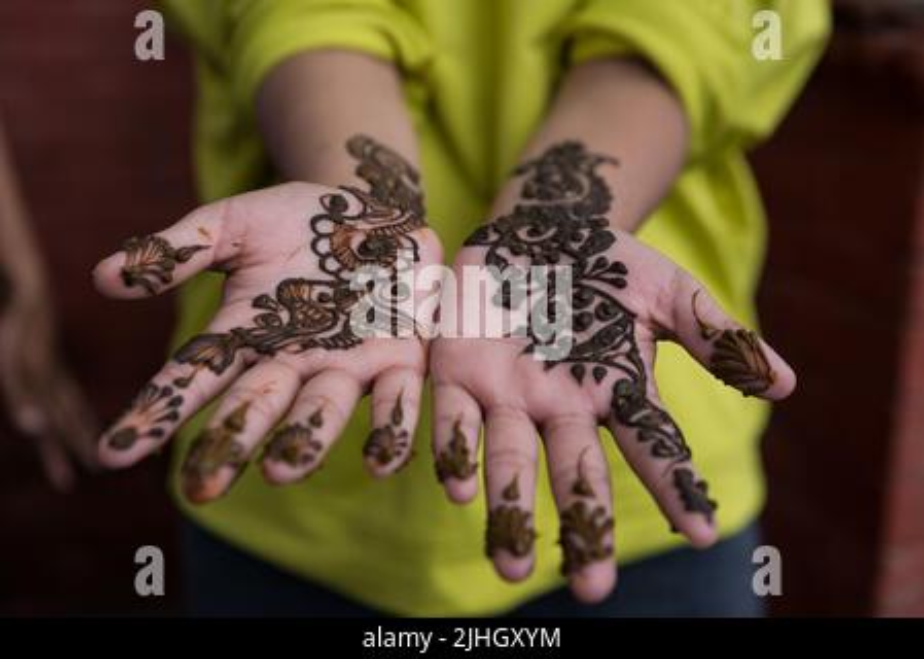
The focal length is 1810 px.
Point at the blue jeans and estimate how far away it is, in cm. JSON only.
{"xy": [630, 596], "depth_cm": 107.2}
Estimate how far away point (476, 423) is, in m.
0.861
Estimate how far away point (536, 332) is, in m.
0.917
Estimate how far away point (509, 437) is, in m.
0.852
